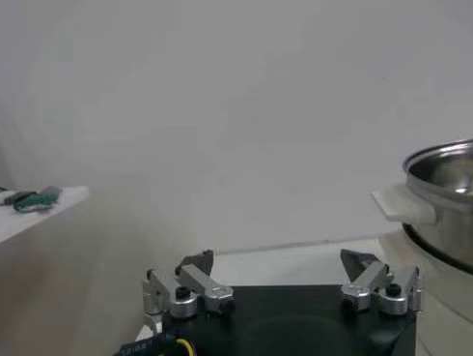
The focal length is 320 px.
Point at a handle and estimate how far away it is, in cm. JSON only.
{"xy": [403, 207], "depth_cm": 31.8}
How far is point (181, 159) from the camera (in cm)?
65.2
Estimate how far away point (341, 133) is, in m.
0.62
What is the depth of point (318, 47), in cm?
58.2
